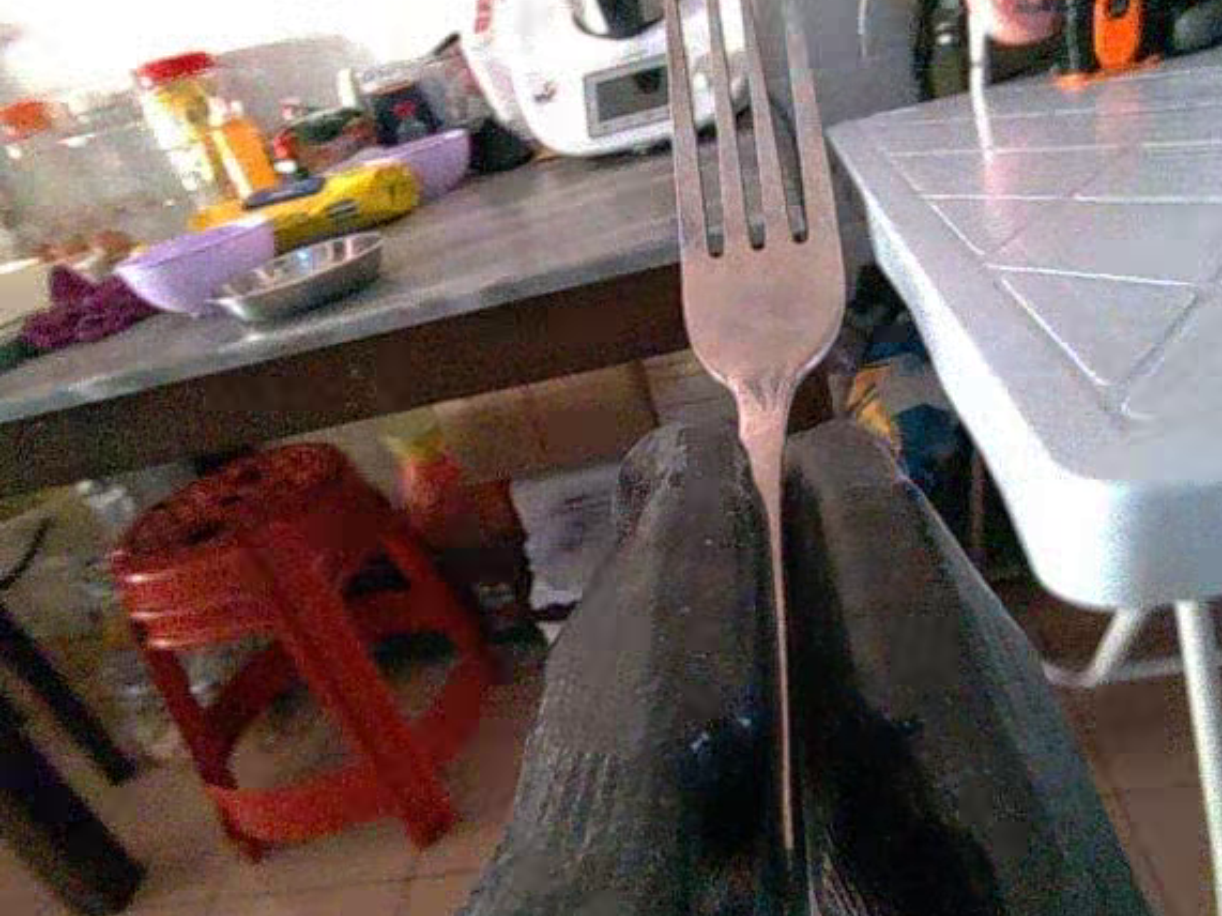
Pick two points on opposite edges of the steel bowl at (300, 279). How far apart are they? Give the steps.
Physical size ≈ 13.2 cm
Opposite edges: (221, 306), (379, 253)
Apparent size = √((379 - 221)² + (306 - 253)²) = 167 px
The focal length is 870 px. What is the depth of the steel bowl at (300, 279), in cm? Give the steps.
Distance from the camera = focal length · physical size / apparent size = 870 · 13.2 / 167 = 68.8 cm
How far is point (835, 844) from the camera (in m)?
0.065
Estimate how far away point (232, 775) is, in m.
1.147
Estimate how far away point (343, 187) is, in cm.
96.1
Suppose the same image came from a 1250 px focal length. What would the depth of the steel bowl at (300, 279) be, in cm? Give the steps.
Distance from the camera = focal length · physical size / apparent size = 1250 · 13.2 / 167 = 98.8 cm
